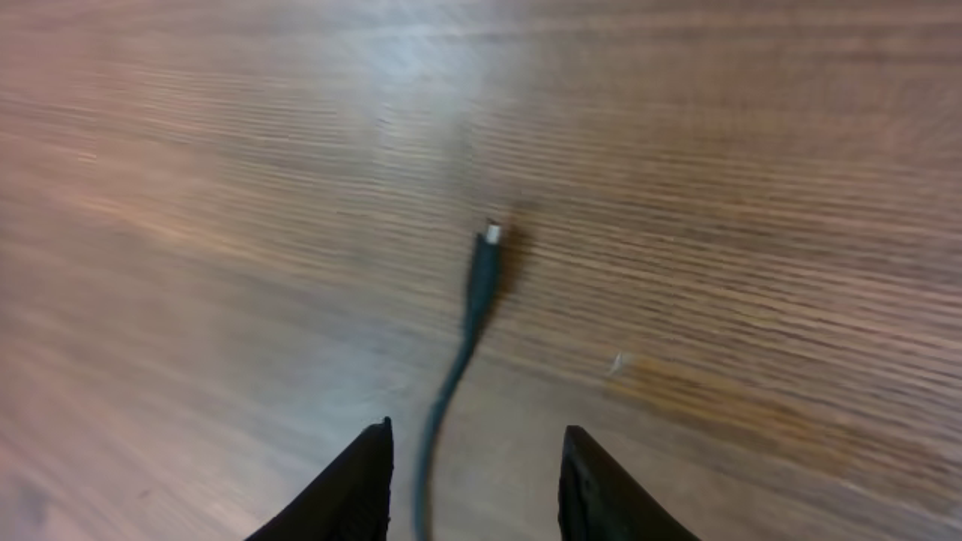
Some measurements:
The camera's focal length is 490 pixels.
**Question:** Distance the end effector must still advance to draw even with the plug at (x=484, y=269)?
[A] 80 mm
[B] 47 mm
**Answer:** A

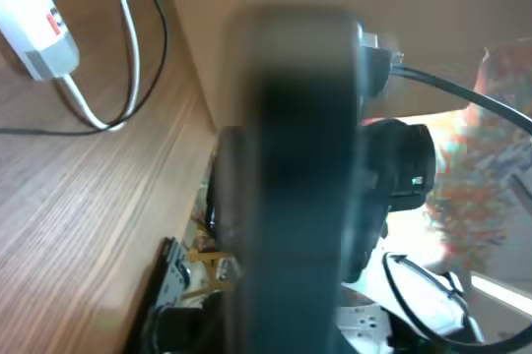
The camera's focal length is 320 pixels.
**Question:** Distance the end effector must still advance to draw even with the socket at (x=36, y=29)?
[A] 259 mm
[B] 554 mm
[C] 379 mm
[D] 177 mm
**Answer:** A

